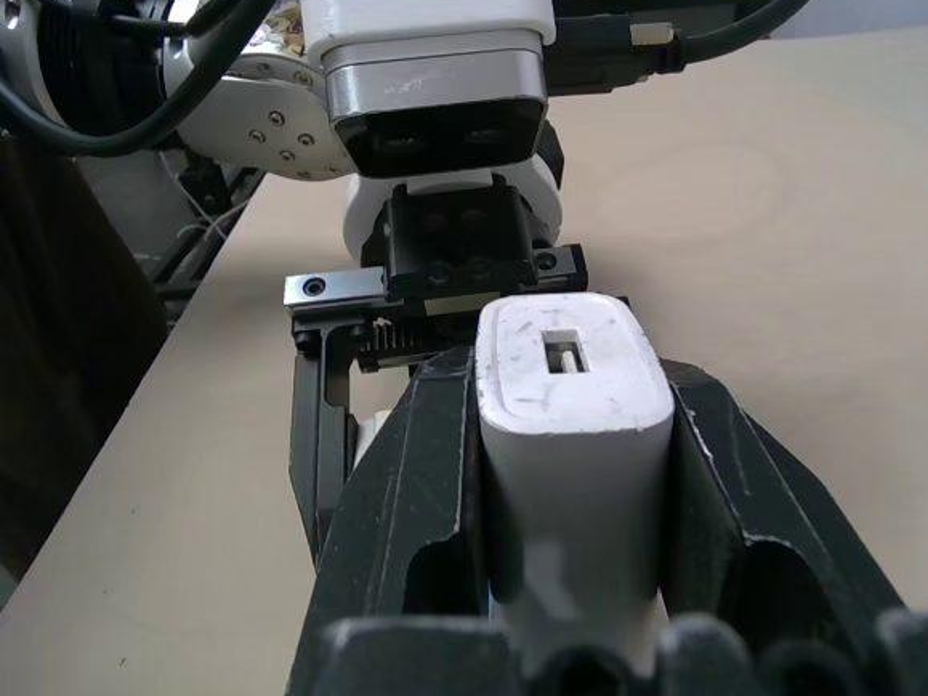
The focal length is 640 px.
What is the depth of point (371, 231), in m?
0.183
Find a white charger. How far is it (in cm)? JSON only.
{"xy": [574, 400], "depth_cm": 7.1}
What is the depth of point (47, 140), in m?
0.176
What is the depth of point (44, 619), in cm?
15.1
